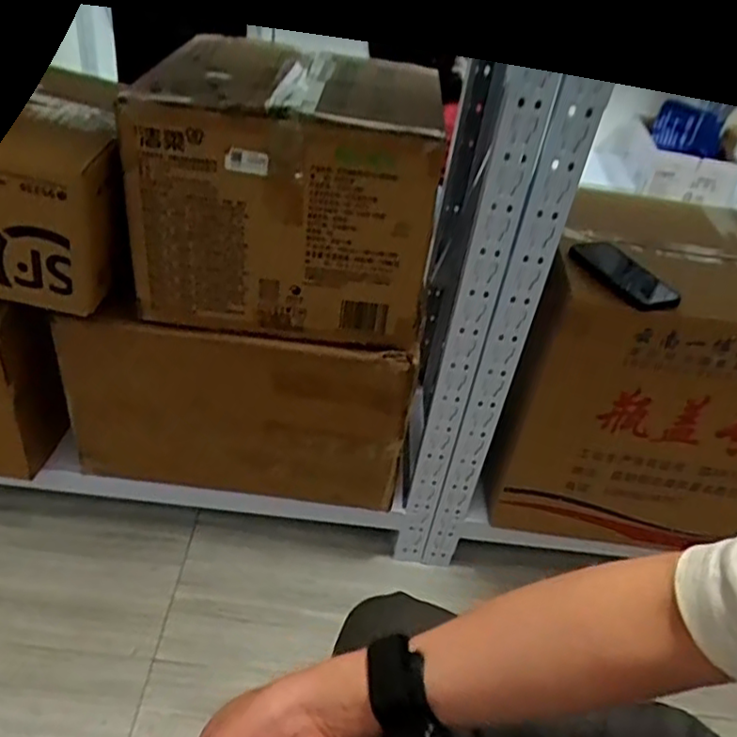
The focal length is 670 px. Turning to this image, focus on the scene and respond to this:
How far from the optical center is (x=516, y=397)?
96.0 centimetres

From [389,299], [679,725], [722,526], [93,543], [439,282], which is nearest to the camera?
[679,725]

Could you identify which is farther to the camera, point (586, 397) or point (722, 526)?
point (722, 526)

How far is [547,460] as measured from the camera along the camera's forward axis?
1015 mm

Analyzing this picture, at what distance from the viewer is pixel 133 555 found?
113.9 centimetres

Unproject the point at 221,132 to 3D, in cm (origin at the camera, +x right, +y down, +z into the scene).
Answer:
(-16.9, -27.2, 76.6)

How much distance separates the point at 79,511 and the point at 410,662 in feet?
3.128

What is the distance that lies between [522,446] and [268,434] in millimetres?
390

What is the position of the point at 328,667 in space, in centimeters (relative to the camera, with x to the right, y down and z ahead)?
(-2.6, 19.3, 42.8)

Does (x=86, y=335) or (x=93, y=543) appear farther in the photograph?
(x=93, y=543)

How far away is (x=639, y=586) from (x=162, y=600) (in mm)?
905

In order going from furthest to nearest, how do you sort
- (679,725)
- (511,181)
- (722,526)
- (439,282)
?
(439,282) → (722,526) → (511,181) → (679,725)

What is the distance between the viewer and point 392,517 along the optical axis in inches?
44.97

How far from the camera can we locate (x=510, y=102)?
2.381 ft

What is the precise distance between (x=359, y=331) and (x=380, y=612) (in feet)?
1.322

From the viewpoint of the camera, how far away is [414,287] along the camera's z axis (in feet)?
2.942

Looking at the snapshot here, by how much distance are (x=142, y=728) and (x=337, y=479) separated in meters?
0.445

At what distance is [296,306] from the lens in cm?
89.1

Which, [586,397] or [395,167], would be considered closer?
[395,167]

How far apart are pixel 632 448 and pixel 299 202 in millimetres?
601

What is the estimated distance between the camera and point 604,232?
95.3 centimetres

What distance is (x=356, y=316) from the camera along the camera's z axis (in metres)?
0.899

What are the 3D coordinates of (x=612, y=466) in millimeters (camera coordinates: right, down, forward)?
(368, 148, 1002)
